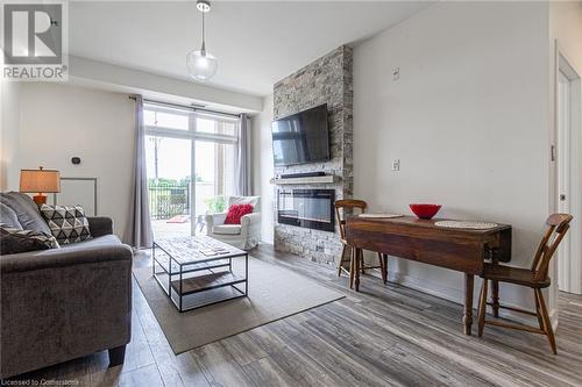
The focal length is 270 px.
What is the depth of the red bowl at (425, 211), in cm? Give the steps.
Edges: (409, 206), (441, 207)
Physical size ~ 29.2 cm
Size in pixels = sqrt((441 - 409)**2 + (207 - 206)**2) = 32 px
Depth = focal length * physical size / size in pixels = 270 * 29.2 / 32 = 246.4 cm
